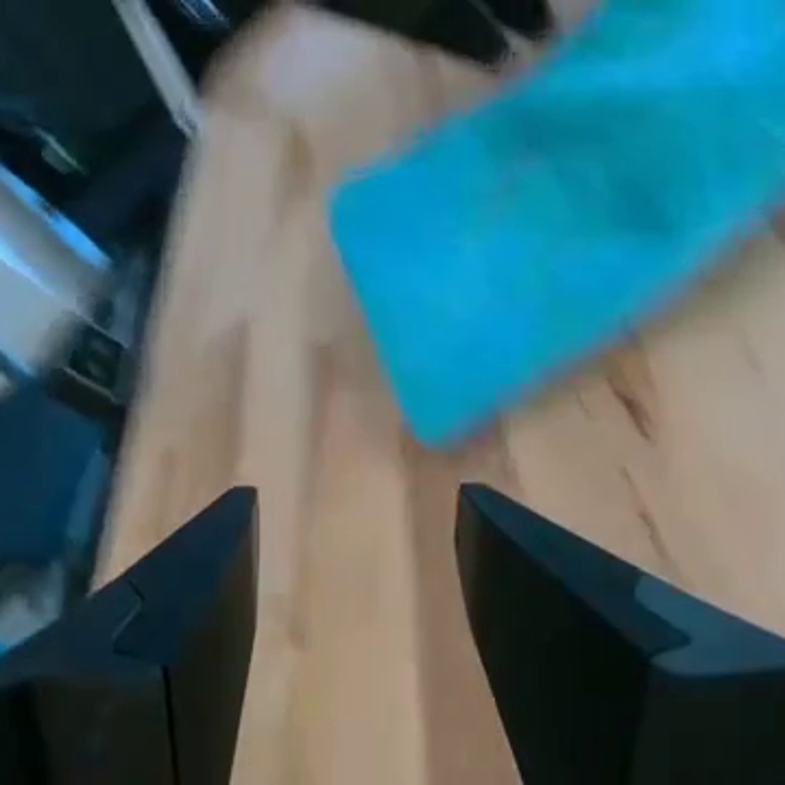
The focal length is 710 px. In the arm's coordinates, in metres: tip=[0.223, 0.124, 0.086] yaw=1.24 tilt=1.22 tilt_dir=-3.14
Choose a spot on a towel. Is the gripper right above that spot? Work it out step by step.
Towel: at (633, 197)
Spot straight below the gripper: (630, 693)
Offset right in the picture ≈ 0.052 m
Offset up in the picture ≈ 0.142 m
Picture right, in the arm's axes = (cos(yaw), sin(yaw)) = (cos(1.24), sin(1.24)) = (0.325, 0.946)
Picture up, in the arm's axes = (-sin(yaw), cos(yaw)) = (-0.946, 0.325)
Move = offset right × picture right + offset up × picture up = 0.052 × (0.325, 0.946) + 0.142 × (-0.946, 0.325) = (-0.117, 0.095) m
Target = tip + move = (0.223, 0.124) + (-0.117, 0.095) = (0.106, 0.219) m
Length of the move = √((-0.117)² + 0.095²) = 0.151 m
Lined up (within 0.02 m)? 0.151 ≥ 0.02, so no
